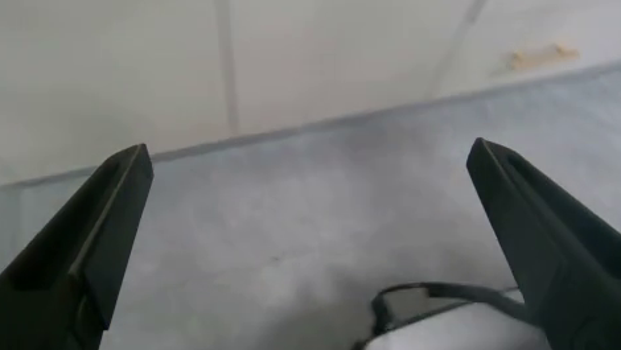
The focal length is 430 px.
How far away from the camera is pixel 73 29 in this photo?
19.91 inches

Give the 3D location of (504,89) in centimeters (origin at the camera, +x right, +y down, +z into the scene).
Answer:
(46.1, -20.6, 105.5)

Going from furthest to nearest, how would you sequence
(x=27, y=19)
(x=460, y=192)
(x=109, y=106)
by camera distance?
(x=460, y=192) → (x=109, y=106) → (x=27, y=19)

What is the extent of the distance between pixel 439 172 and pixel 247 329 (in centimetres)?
51.2

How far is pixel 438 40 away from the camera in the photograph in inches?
29.33

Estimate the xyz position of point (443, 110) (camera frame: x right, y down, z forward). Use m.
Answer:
(0.303, -0.149, 1.007)

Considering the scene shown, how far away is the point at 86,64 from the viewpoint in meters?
0.558

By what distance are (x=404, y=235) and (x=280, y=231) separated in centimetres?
24.8

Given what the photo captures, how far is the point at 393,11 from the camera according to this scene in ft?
2.134

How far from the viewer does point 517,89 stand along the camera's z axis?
105.9 cm

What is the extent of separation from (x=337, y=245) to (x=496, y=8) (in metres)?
0.495

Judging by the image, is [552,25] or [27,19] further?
[552,25]

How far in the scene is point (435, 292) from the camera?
59.6cm

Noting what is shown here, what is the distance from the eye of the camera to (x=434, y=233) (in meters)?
0.877

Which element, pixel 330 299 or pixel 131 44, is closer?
pixel 131 44

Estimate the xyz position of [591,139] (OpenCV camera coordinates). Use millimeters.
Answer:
(637, -81, 1013)

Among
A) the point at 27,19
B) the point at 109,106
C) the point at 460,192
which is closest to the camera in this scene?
the point at 27,19

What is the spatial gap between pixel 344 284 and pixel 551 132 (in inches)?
23.87

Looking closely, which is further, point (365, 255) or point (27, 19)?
point (365, 255)

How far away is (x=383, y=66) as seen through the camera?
0.770 meters

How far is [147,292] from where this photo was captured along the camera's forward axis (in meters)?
0.766

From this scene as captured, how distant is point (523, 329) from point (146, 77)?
61.9 centimetres

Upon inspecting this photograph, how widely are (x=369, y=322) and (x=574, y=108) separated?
71.6 centimetres
